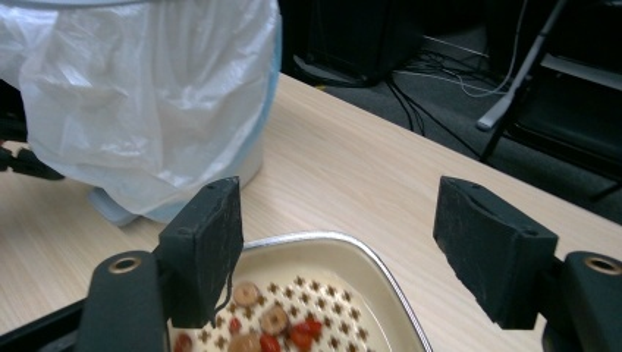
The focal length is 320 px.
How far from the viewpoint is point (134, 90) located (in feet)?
0.75

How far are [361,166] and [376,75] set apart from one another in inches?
57.44

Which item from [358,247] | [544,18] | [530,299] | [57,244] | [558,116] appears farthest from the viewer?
[544,18]

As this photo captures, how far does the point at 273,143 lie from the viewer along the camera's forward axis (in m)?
0.49

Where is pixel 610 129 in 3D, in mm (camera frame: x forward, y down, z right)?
(930, -135, 882)

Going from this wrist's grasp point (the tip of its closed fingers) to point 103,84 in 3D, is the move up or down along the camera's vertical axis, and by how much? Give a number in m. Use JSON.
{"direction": "up", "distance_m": 0.070}

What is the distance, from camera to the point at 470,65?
6.850 feet

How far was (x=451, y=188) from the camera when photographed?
3.60 inches

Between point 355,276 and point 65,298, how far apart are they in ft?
0.94

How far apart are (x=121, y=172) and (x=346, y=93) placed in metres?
1.63

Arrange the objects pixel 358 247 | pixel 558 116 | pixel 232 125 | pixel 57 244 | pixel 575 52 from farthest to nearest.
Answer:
pixel 558 116 → pixel 575 52 → pixel 57 244 → pixel 232 125 → pixel 358 247

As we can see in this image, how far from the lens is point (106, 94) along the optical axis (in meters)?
0.23

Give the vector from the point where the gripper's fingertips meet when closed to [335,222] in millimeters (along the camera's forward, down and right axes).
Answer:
(273, 50, 21)

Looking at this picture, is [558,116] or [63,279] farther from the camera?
[558,116]

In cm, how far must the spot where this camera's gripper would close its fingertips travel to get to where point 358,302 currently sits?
12.7

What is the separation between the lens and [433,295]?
325 mm

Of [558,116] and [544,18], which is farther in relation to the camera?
[544,18]

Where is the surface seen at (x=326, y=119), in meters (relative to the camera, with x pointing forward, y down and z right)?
(0.537, -0.094, 0.027)

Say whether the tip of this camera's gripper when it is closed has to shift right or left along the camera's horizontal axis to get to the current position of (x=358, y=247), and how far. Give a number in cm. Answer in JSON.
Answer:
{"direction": "right", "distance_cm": 2.2}

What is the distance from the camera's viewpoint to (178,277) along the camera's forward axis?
0.224 feet

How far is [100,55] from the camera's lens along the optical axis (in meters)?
0.21

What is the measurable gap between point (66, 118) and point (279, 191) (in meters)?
0.23

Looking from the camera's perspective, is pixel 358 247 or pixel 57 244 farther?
pixel 57 244

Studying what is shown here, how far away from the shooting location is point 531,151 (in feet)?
5.03

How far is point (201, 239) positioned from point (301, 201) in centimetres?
33.7

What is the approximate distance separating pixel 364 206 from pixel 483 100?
5.721 feet

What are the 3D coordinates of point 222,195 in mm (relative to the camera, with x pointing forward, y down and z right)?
(86, 5, -24)
